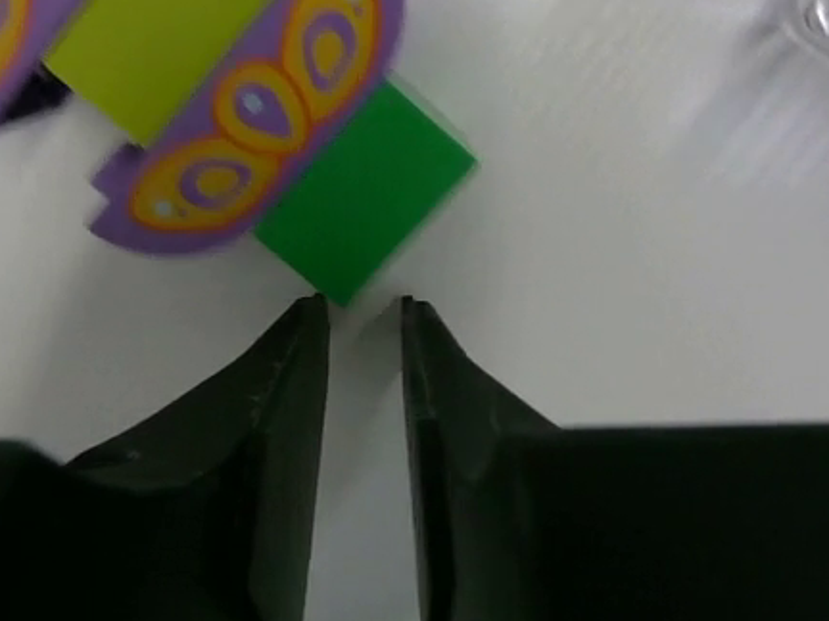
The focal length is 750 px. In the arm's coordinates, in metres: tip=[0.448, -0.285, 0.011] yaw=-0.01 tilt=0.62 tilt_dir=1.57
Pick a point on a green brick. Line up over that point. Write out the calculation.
Green brick: at (392, 165)
Where the gripper would land: (363, 315)
Error right in the image ≈ 0.007 m
Error up in the image ≈ 0.035 m
Image right, in the arm's axes = (cos(yaw), sin(yaw)) = (cos(-0.01), sin(-0.01)) = (1.000, -0.010)
Image up, in the arm's axes = (-sin(yaw), cos(yaw)) = (0.010, 1.000)
Move = error right * image right + error up * image up = 0.007 * (1.000, -0.010) + 0.035 * (0.010, 1.000) = (0.007, 0.035) m
Target = tip + move = (0.448, -0.285) + (0.007, 0.035) = (0.455, -0.250) m
Length of the move = sqrt(0.007^2 + 0.035^2) = 0.036 m
Lined up already (within 0.02 m)? 0.036 >= 0.02, so no
